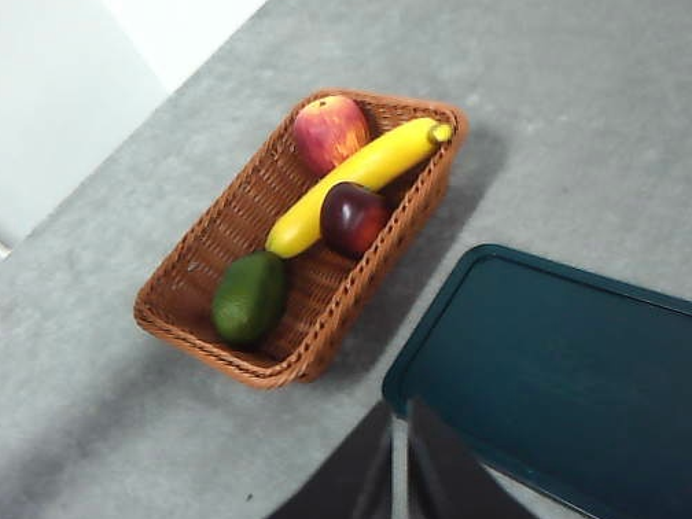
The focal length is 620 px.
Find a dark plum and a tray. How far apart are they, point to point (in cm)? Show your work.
Dark plum: pixel (354, 216), depth ≈ 49.2 cm
Tray: pixel (606, 412), depth ≈ 40.5 cm
Gap in the image plane ≈ 21.8 cm
Depth gap = 49.2 - 40.5 = 8.7 cm
Distance = √(gap in the image plane² + depth gap²) = √(21.8² + 8.7²) = 23.5 cm
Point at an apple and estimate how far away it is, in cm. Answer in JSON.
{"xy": [328, 131], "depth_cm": 56.4}
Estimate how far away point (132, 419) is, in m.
0.53
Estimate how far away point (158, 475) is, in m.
0.49
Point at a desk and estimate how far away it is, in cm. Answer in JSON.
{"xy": [606, 109], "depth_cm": 56.9}
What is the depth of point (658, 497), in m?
0.36
